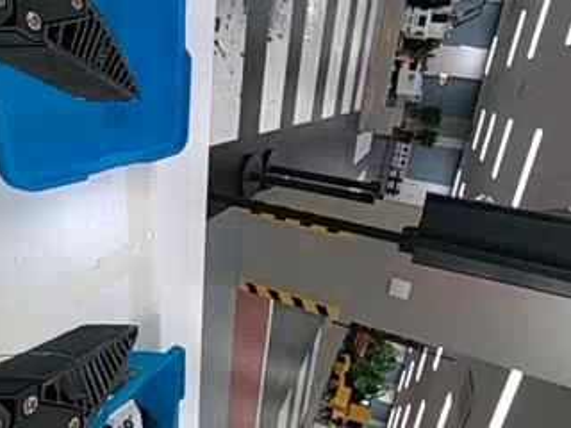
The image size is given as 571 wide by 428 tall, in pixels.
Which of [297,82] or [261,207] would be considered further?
[297,82]

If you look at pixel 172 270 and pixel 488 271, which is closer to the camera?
pixel 172 270

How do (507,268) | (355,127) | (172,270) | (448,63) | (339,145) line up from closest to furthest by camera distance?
(172,270), (507,268), (339,145), (355,127), (448,63)

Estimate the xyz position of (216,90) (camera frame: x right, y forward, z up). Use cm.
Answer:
(-37.7, 210.3, 68.0)

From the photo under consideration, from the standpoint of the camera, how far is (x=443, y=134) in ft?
39.232

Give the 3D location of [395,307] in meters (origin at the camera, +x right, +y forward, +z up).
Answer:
(0.734, 2.602, -0.629)

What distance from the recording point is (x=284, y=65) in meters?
2.938

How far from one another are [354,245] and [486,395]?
3.957 m

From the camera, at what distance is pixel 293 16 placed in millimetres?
2872

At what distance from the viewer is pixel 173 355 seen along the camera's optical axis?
0.578 metres

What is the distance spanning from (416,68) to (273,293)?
812.4 centimetres

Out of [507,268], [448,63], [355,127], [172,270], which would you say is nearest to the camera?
[172,270]

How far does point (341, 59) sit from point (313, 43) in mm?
1187

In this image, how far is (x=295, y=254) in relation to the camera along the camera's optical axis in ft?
9.044

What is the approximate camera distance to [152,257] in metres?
0.597

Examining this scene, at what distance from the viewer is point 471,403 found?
17.959 feet

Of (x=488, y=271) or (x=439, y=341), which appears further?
(x=439, y=341)

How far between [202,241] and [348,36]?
14.701 ft

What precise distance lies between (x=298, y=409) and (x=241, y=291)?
4609 millimetres

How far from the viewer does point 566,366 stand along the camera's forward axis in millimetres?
2315

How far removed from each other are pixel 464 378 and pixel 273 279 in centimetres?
475.5

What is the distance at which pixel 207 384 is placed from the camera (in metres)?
2.927

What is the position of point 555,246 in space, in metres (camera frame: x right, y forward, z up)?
(1.080, 1.551, -0.132)
